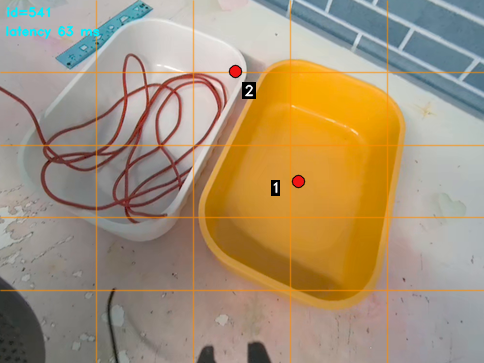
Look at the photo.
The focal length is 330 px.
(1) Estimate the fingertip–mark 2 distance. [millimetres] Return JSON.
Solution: {"result_mm": 340}
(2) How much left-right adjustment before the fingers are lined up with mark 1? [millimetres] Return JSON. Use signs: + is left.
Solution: {"left_mm": -85}
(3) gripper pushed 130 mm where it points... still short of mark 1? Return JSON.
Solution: {"result": true}
